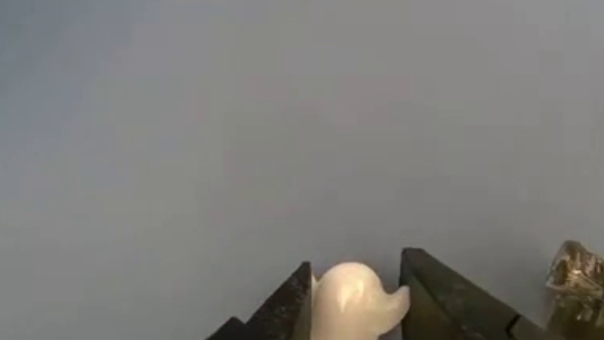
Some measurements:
Estimate depth: point (290, 24).
a) 5.2 inches
b) 9.1 inches
c) 15.9 inches
d) 27.8 inches
a
depth from camera for point (449, 253)
a) 15.4 inches
b) 8.4 inches
c) 4.5 inches
c
Which is further off, point (128, 103) or point (358, 298)?
a) point (358, 298)
b) point (128, 103)
b
What's the range from the camera to point (108, 108)?
a) 4.9 inches
b) 10.5 inches
a
If you measured straight from point (335, 220) to point (45, 51) with a ruler, what would you get?
a) 11.6 inches
b) 3.3 inches
c) 21.6 inches
d) 6.2 inches
b
what depth is point (335, 220) at
a) 7.8 inches
b) 4.6 inches
b
